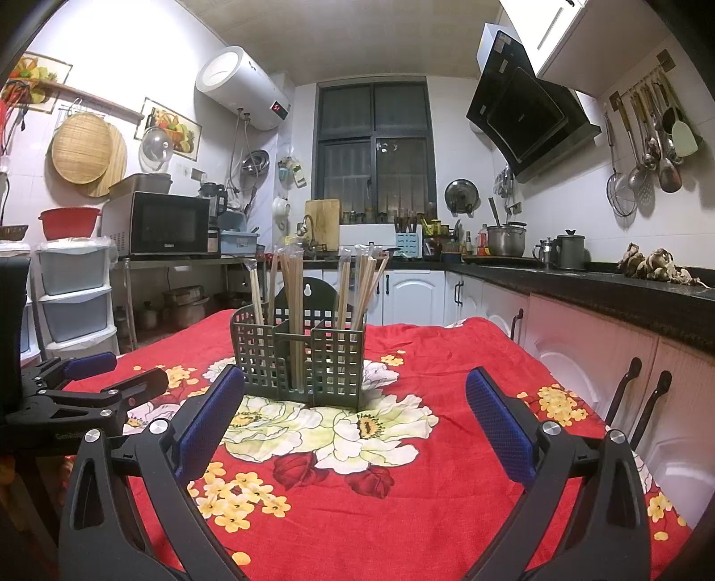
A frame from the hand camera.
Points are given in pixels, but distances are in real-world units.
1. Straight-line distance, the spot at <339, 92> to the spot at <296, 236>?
1.704 metres
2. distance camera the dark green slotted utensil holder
0.346 metres
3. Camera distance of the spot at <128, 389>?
0.114 metres
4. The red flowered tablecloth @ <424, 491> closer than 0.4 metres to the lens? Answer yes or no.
Yes
